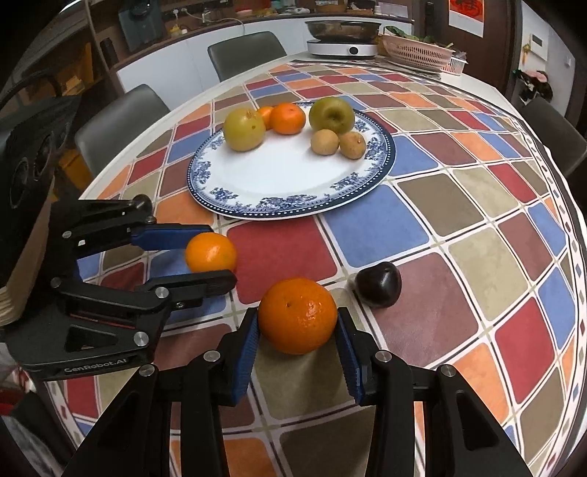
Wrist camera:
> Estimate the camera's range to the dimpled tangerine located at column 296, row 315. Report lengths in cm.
10 cm
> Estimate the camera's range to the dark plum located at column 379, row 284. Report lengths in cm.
12 cm
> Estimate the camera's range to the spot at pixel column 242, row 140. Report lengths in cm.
21 cm
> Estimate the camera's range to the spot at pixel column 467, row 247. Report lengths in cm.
14 cm
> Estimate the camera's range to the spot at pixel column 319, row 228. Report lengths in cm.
17 cm
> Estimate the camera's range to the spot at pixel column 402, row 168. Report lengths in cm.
19 cm
